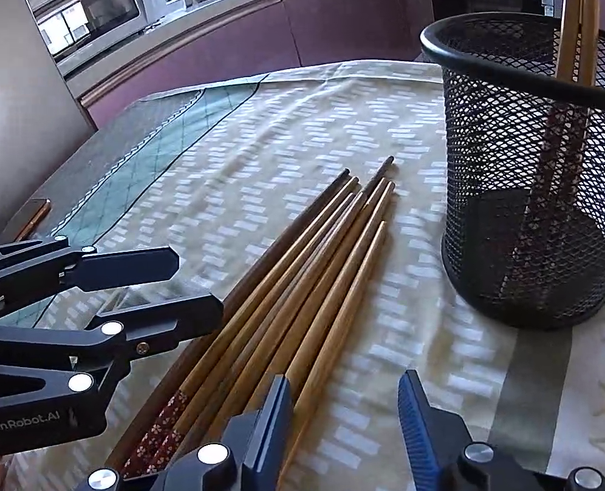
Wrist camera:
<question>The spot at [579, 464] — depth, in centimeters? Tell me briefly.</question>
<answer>7.9 centimetres from the camera.</answer>
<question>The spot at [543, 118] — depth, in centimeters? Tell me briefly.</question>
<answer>7.1 centimetres from the camera.</answer>
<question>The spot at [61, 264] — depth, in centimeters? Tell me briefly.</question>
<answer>15.4 centimetres from the camera.</answer>
